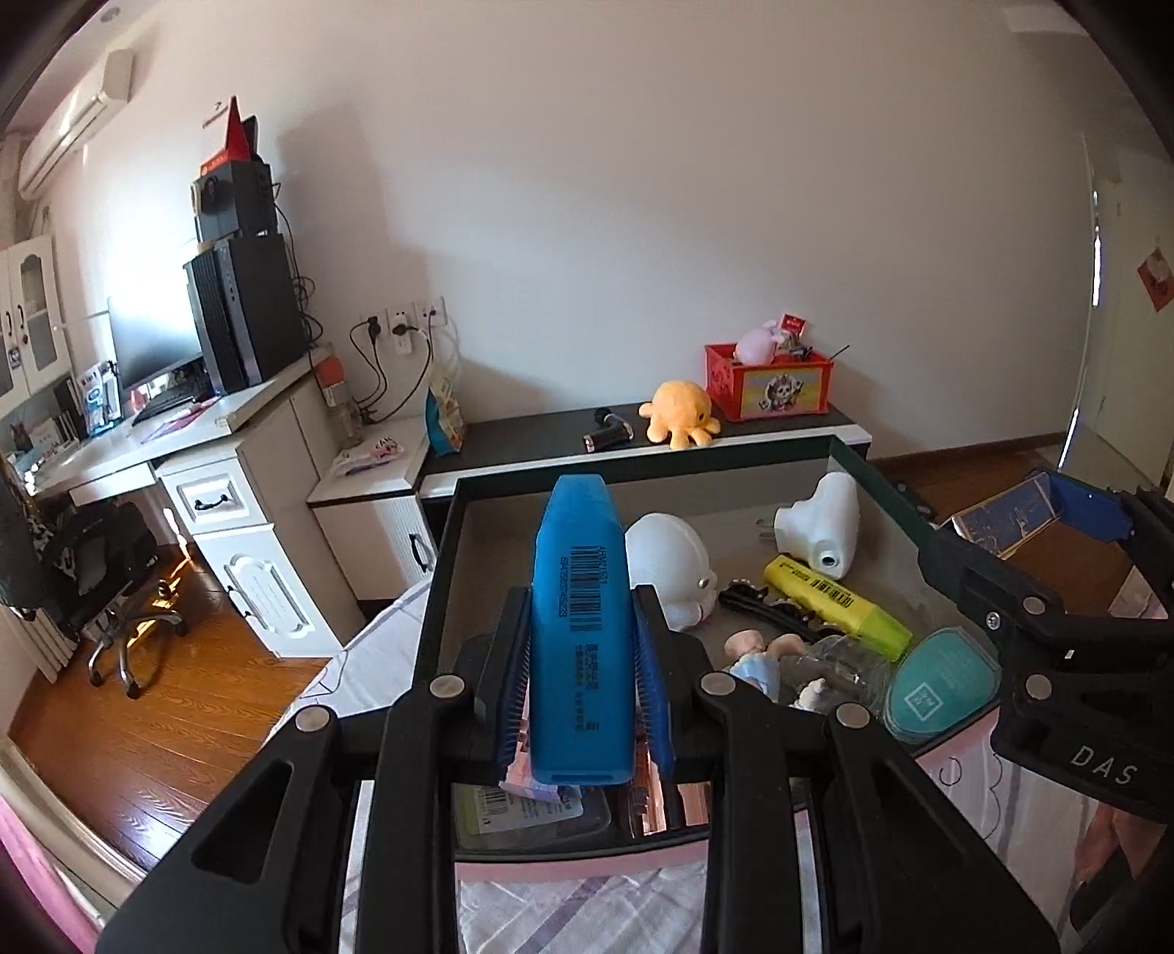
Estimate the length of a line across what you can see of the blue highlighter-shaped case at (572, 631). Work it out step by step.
Physical size ≈ 2.4 cm
Edges: (531, 631), (633, 631)
Size in pixels = 633 - 531 = 102 px
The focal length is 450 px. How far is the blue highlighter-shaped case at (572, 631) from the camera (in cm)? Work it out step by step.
Depth = focal length × physical size / size in pixels = 450 × 2.4 / 102 = 10.6 cm
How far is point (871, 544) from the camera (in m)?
0.261
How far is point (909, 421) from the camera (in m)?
1.477
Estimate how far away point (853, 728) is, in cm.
5.9
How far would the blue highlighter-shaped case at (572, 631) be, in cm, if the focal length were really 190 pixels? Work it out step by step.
Depth = focal length × physical size / size in pixels = 190 × 2.4 / 102 = 4.5 cm
